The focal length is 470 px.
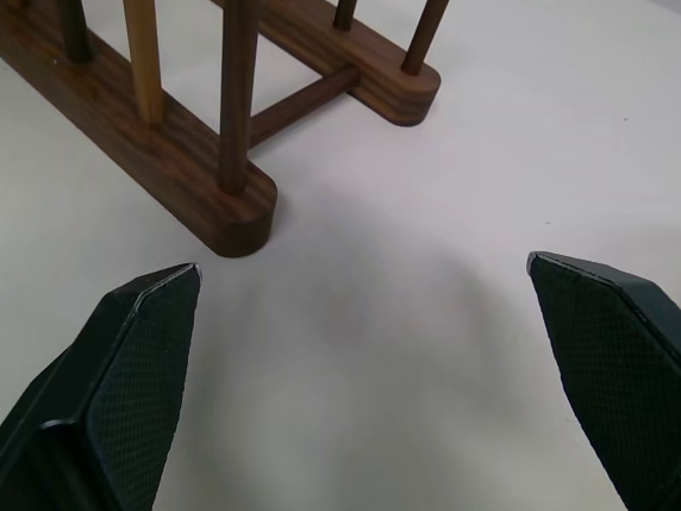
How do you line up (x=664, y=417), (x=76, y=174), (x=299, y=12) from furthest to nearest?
(x=299, y=12)
(x=76, y=174)
(x=664, y=417)

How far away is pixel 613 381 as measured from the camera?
0.252 feet

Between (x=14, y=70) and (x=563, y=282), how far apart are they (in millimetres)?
195

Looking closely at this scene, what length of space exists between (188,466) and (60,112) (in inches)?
5.16

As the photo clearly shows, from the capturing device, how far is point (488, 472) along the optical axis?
0.11m

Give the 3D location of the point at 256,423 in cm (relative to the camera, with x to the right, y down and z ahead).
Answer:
(-2.0, 4.0, 11.2)

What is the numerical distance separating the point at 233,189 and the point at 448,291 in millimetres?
72

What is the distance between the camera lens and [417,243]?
0.16 meters

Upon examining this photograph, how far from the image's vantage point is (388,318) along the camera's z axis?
0.14 metres

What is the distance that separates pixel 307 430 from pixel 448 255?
0.07m

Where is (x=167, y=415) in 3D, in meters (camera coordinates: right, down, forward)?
(-0.030, 0.027, 0.079)

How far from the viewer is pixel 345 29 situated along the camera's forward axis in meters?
0.20

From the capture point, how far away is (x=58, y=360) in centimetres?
6.4

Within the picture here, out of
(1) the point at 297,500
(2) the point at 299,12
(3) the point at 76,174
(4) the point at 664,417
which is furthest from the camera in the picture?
(2) the point at 299,12

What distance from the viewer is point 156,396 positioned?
0.07 m

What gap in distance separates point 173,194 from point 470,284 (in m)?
0.10

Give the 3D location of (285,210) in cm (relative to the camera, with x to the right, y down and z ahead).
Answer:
(-1.8, -1.5, 15.5)

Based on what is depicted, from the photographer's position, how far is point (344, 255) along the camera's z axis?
14.9 cm

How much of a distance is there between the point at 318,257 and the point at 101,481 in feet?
0.31

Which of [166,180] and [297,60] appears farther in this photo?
[297,60]

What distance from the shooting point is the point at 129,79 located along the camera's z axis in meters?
0.15

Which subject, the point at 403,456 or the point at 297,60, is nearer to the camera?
the point at 403,456
